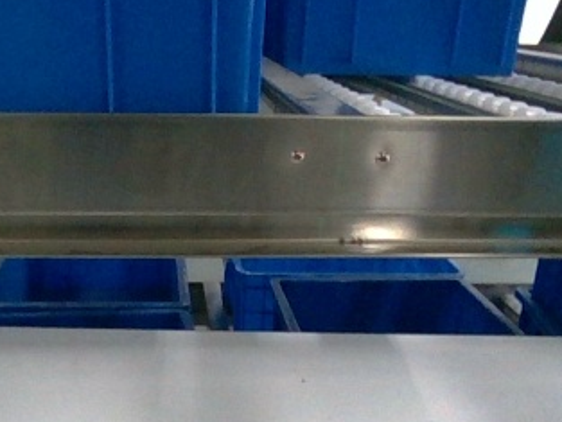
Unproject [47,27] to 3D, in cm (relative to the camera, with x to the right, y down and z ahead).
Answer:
(-14.8, -11.6, 46.1)

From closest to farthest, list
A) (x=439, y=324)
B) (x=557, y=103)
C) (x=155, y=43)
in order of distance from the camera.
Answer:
(x=155, y=43)
(x=557, y=103)
(x=439, y=324)

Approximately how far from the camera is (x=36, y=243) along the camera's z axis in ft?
1.620

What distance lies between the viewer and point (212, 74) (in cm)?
48.4

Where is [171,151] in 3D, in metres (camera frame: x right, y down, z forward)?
(-0.072, -0.038, 0.477)

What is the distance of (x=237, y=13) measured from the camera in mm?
476

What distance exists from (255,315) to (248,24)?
88.5 cm

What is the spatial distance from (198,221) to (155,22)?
0.442 feet

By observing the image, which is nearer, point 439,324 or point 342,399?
point 342,399

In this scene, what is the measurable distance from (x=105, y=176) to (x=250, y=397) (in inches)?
7.26

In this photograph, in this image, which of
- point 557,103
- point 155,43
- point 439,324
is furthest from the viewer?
point 439,324

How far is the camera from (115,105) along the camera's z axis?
0.485m

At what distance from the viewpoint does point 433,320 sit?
1309mm

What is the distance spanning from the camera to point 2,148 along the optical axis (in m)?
0.460

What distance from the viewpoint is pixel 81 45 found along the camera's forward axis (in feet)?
1.535

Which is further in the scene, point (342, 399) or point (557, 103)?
point (557, 103)

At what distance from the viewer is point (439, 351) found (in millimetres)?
587

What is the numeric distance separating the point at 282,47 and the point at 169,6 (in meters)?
0.552

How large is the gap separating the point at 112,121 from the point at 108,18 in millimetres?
63

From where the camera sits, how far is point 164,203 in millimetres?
493

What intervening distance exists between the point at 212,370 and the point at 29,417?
13.8cm

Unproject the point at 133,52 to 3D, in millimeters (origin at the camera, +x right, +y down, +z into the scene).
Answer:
(-95, -101, 474)

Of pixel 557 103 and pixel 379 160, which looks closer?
pixel 379 160
